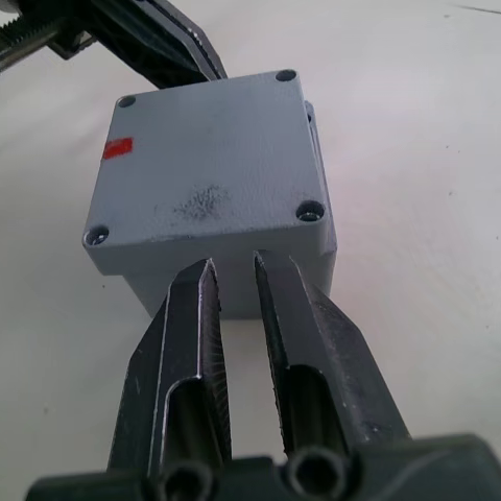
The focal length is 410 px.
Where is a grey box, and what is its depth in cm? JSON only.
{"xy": [211, 172], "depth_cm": 11.7}
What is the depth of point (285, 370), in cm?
6.3
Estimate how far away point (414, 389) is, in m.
0.12
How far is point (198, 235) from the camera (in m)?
0.10
